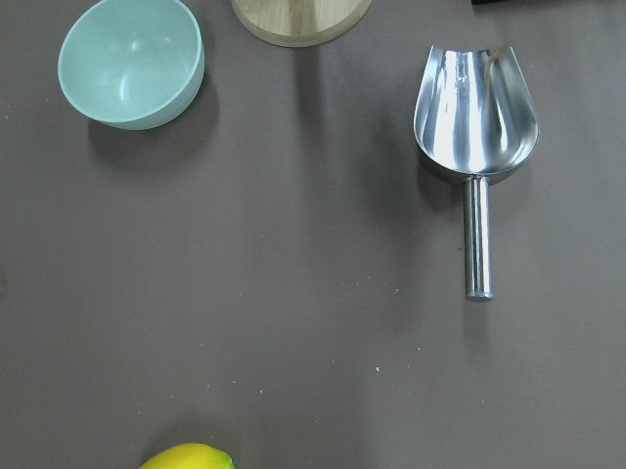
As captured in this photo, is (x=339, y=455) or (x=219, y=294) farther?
(x=219, y=294)

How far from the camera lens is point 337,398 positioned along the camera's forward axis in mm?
364

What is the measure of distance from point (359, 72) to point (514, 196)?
0.182m

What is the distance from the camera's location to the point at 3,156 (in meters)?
0.459

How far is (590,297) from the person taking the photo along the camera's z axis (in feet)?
1.173

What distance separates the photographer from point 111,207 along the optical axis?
42.9 cm

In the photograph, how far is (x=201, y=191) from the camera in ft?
1.382

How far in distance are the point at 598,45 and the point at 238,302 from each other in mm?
396

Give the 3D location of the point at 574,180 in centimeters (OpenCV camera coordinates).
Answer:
(21.9, -4.5, 38.1)

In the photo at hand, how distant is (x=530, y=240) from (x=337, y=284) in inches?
6.43

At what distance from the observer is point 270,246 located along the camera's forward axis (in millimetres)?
400

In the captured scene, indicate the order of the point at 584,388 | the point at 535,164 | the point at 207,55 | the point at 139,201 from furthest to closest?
1. the point at 207,55
2. the point at 139,201
3. the point at 535,164
4. the point at 584,388

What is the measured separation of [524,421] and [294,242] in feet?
0.753

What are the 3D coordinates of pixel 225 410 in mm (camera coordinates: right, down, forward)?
(-73, 147, 373)

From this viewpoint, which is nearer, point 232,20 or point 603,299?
point 603,299

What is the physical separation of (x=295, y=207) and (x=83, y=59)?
0.810ft

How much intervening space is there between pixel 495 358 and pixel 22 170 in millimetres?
473

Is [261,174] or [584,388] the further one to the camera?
[261,174]

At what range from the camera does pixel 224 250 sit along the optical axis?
405mm

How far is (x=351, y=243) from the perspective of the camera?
39.2 cm

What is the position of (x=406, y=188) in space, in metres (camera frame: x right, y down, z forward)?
(0.081, -0.040, 0.398)

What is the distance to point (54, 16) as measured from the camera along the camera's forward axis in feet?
1.620

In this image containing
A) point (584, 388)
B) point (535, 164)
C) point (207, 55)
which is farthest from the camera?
point (207, 55)
